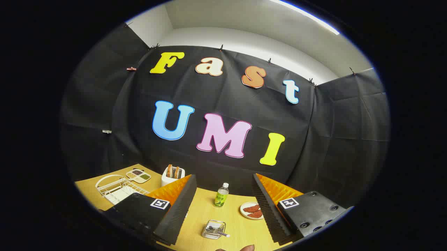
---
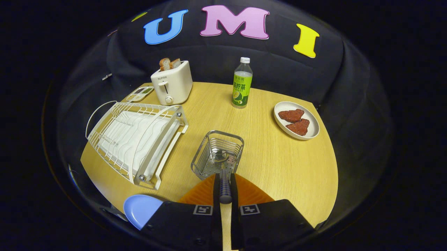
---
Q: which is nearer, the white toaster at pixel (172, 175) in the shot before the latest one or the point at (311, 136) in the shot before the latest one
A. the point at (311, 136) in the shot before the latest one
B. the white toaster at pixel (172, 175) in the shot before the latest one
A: B
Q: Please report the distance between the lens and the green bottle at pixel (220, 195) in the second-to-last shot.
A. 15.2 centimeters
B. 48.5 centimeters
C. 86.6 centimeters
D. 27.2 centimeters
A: B
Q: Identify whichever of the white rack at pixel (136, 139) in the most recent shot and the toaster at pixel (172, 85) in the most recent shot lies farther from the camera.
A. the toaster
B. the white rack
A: A
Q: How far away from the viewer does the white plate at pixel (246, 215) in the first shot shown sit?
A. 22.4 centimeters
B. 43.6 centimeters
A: B
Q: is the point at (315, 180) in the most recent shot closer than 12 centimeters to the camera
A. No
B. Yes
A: A
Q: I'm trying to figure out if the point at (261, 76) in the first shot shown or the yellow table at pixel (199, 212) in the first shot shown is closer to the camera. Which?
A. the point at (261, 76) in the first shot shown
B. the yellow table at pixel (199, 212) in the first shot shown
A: B
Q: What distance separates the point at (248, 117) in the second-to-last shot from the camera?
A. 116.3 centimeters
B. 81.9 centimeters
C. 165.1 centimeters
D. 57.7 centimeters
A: B
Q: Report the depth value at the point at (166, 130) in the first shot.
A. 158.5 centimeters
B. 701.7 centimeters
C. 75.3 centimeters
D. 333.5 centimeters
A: C
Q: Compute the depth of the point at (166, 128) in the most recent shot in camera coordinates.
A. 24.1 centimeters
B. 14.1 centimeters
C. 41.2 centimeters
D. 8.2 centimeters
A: A
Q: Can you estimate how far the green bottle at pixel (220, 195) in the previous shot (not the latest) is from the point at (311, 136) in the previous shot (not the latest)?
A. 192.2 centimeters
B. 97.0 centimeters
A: B
